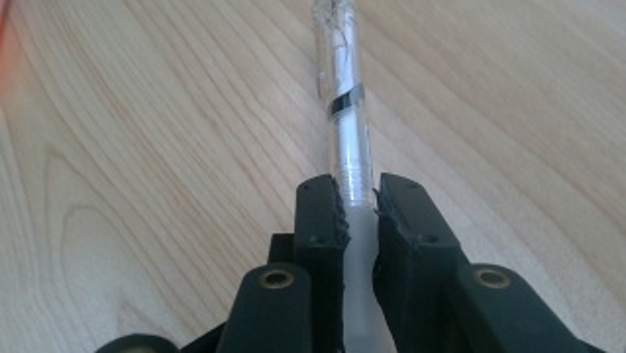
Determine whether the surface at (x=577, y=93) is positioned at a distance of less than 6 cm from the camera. no
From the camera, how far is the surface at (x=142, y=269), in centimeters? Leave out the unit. 13.6
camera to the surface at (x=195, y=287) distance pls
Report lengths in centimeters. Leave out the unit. 13.1
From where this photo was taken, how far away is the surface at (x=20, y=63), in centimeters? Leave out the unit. 18.7
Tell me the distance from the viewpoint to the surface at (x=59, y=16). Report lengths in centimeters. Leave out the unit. 19.7
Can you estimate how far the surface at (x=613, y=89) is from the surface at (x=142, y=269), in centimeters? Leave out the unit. 16.8
